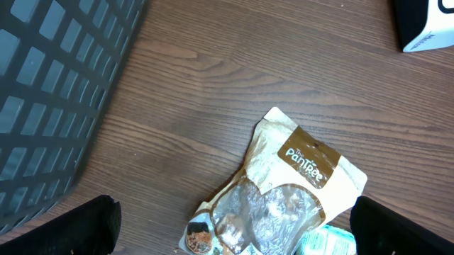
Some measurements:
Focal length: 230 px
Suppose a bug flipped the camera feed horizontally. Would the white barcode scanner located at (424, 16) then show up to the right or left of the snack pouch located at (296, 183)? left
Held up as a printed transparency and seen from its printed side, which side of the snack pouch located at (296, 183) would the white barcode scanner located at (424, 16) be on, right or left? right
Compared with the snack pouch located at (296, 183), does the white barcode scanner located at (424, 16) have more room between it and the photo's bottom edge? yes
